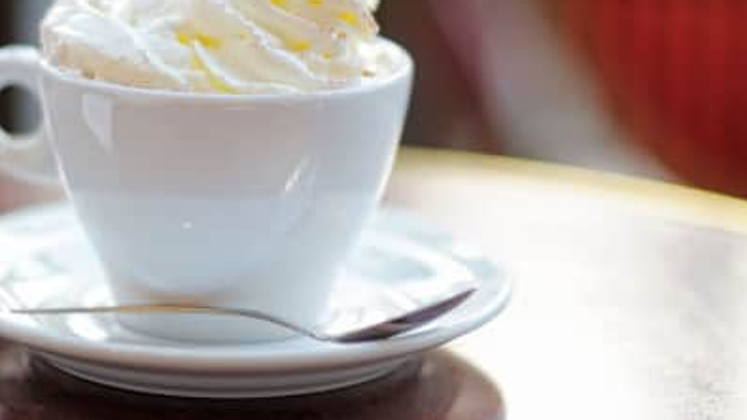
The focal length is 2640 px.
Could you tell me how far apart the metal spoon located at 256,315 and point 712,307 really are?
A: 8.2 centimetres
B: 21.9 centimetres
C: 13.4 centimetres
C
Could you estimate how far the white ceramic cup is from the camera?
A: 18.1 centimetres
B: 63.6 centimetres
C: 9.6 centimetres
D: 33.9 centimetres
B
What distance separates point 165,48 from the camera?
A: 64.5 centimetres
B: 31.0 centimetres
C: 133.9 centimetres
A
Kindly provide the distance between the white ceramic cup located at 201,182 and point 156,2.
A: 0.7 centimetres
B: 2.8 centimetres
C: 1.4 centimetres
D: 5.5 centimetres
D
